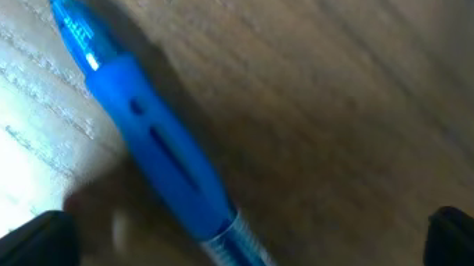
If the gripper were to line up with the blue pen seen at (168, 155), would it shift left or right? left
